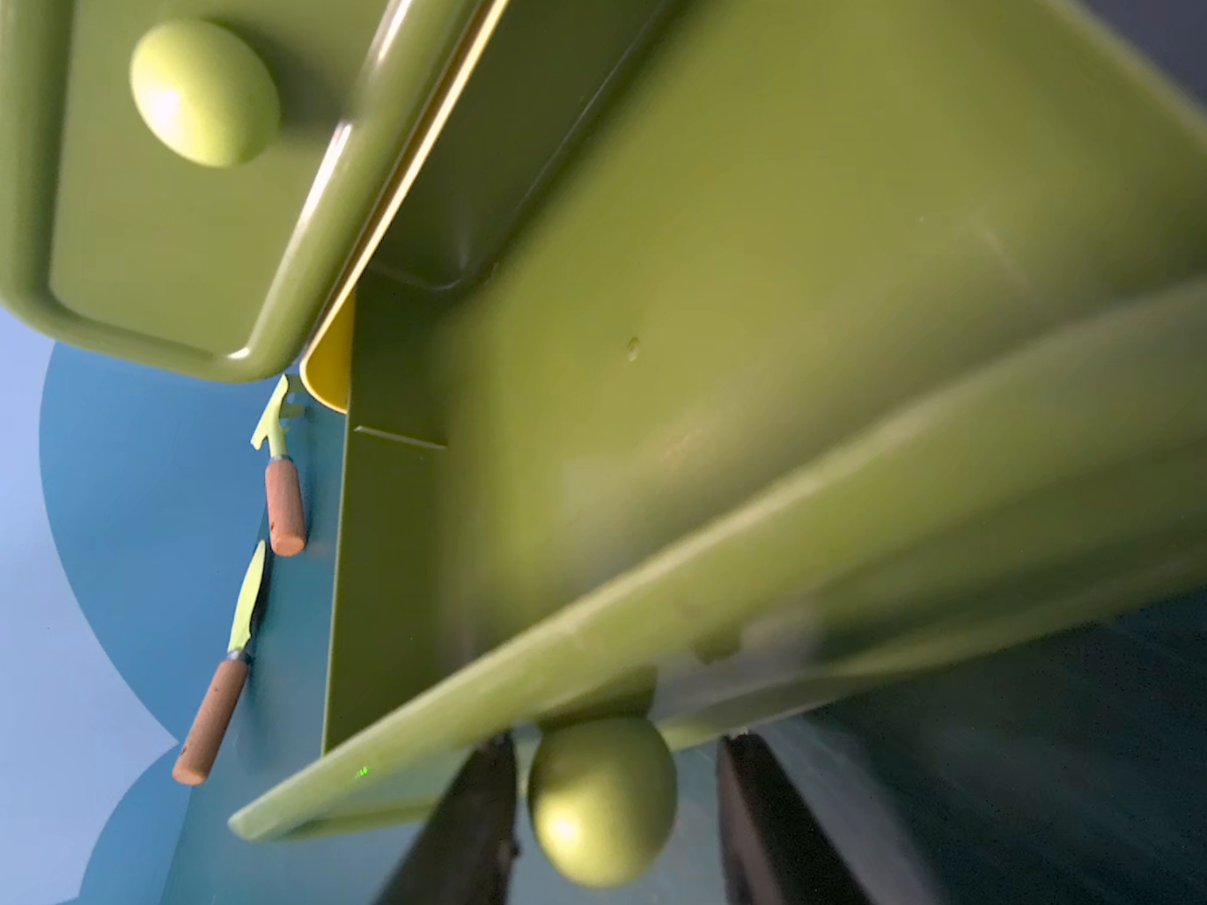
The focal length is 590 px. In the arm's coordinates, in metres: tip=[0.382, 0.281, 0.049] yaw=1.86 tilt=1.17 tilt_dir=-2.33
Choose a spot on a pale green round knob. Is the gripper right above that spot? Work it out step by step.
Pale green round knob: pixel (207, 96)
Where the gripper would land: (604, 785)
Offset right in the picture ≈ -0.015 m
Offset up in the picture ≈ 0.100 m
Picture right, in the arm's axes = (cos(yaw), sin(yaw)) = (cos(1.86), sin(1.86)) = (-0.285, 0.958)
Picture up, in the arm's axes = (-sin(yaw), cos(yaw)) = (-0.958, -0.285)
Move = offset right × picture right + offset up × picture up = -0.015 × (-0.285, 0.958) + 0.100 × (-0.958, -0.285) = (-0.092, -0.043) m
New position = tip + move = (0.382, 0.281) + (-0.092, -0.043) = (0.290, 0.238) m
Length of the move = √((-0.092)² + (-0.043)²) = 0.102 m
Lined up (within 0.02 m)? 0.102 ≥ 0.02, so no
